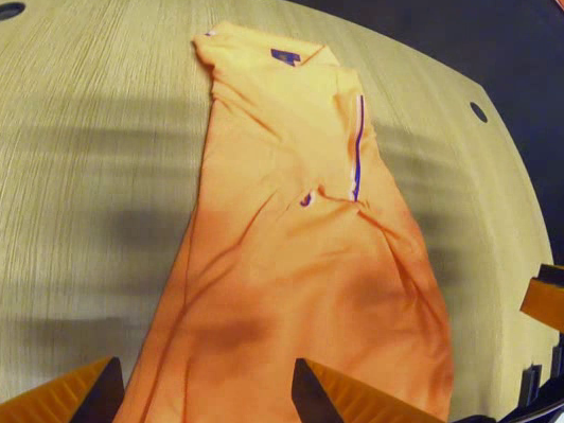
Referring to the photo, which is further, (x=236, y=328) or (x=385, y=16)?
(x=385, y=16)

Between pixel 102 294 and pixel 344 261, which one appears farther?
pixel 344 261

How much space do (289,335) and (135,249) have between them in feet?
0.45

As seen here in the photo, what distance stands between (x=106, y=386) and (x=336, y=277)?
0.21 m

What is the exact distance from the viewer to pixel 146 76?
0.31 m

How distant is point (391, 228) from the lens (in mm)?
326

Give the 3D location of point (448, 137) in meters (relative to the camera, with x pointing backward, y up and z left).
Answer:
(-0.507, 0.140, -0.284)

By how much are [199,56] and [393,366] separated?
0.41 m

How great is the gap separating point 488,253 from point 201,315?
0.39m

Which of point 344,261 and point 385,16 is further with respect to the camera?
point 385,16

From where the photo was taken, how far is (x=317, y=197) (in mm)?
305

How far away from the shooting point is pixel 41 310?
7.12 inches

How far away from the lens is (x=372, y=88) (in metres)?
0.47

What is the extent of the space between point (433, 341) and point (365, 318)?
95 mm

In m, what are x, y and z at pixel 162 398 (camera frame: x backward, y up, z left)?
(-0.185, -0.143, 0.074)

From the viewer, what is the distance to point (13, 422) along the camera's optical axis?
6.2cm

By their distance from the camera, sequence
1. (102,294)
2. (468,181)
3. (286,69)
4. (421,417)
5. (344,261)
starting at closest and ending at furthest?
(421,417) → (102,294) → (344,261) → (286,69) → (468,181)

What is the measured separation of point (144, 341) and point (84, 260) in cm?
8.0

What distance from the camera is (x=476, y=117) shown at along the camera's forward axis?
59.2 cm

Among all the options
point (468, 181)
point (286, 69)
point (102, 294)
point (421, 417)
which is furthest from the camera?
point (468, 181)

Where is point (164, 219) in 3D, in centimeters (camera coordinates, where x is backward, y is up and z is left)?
(-24.7, -0.7, 8.9)

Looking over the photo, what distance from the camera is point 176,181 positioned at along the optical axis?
0.26 metres

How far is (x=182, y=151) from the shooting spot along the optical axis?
0.28m
